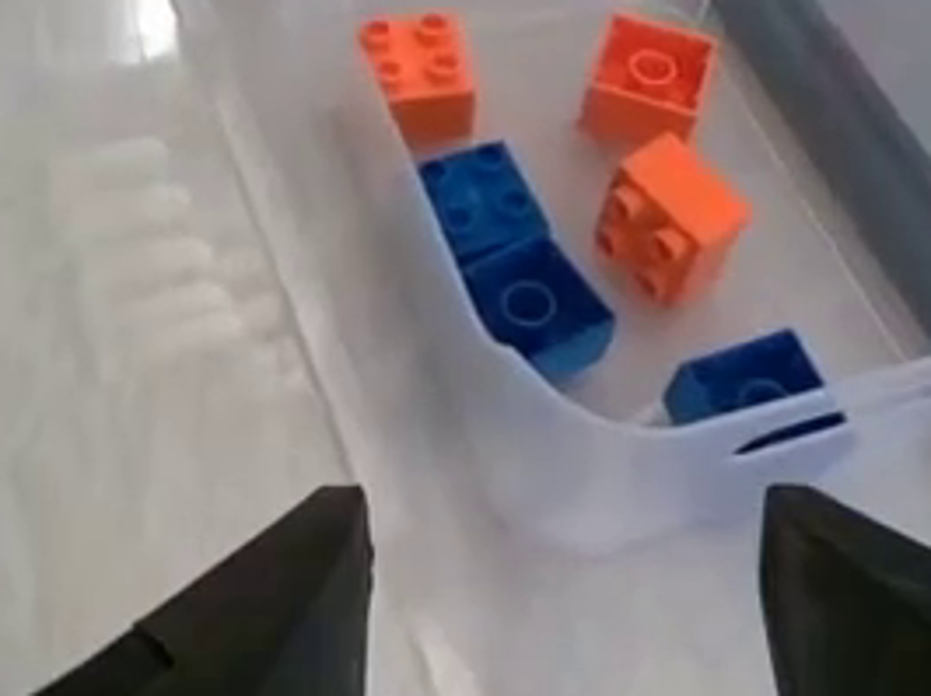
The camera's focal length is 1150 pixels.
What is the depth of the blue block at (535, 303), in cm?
29.0
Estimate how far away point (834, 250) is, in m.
0.329
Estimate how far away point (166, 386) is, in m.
0.290
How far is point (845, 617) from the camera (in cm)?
8.7
